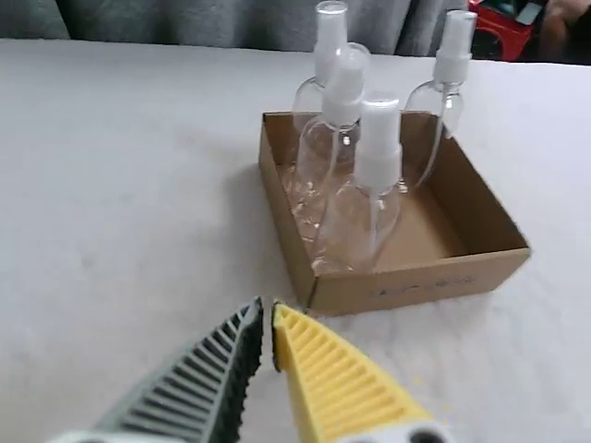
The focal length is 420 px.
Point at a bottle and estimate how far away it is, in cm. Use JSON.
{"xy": [436, 99], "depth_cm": 30.5}
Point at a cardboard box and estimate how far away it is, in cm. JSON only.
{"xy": [456, 245], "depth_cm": 33.3}
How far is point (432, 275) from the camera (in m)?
0.27
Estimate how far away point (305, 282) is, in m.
0.25
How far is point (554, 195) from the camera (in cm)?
38.6
